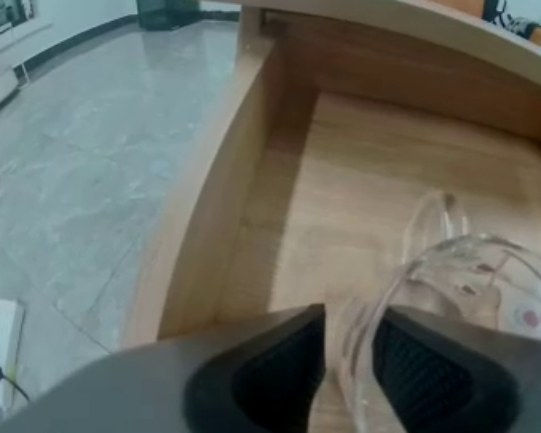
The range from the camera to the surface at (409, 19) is 0.079m.
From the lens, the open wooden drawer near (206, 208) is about 0.112m away.
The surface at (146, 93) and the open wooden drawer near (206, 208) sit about 1.134m from each other.
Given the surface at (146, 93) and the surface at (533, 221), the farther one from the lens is the surface at (146, 93).
